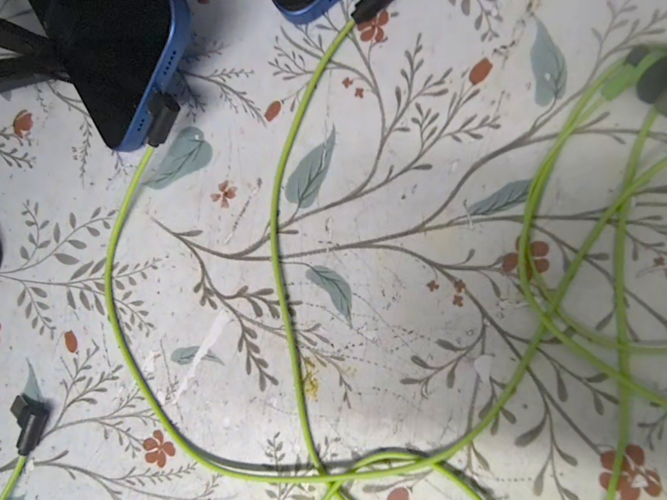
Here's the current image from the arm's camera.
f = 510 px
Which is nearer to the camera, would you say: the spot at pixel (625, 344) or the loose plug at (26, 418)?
the spot at pixel (625, 344)
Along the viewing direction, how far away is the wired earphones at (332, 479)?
18.1 cm
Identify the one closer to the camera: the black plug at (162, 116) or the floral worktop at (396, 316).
the floral worktop
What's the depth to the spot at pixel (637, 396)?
15.0 cm
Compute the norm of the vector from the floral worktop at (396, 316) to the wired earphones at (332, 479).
6.1 cm
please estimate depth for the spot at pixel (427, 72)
20.2 cm
